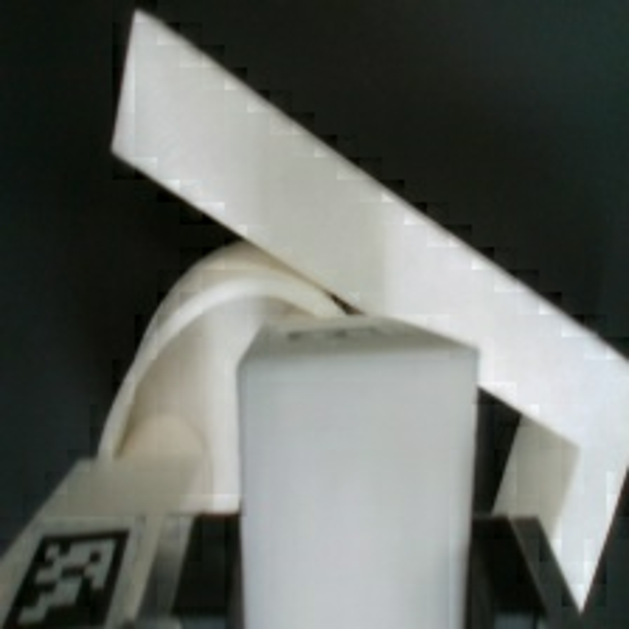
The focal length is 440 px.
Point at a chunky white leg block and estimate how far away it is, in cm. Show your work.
Location: (358, 433)
Edges: (245, 473), (473, 473)
Size in the image = 473 - 245 = 228 px
Physical size ≈ 3.7 cm
Distance = focal length * physical size / size in the image = 440 * 3.7 / 228 = 7.1 cm
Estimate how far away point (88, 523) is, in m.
0.102
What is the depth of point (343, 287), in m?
0.126
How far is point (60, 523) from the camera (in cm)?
10.2
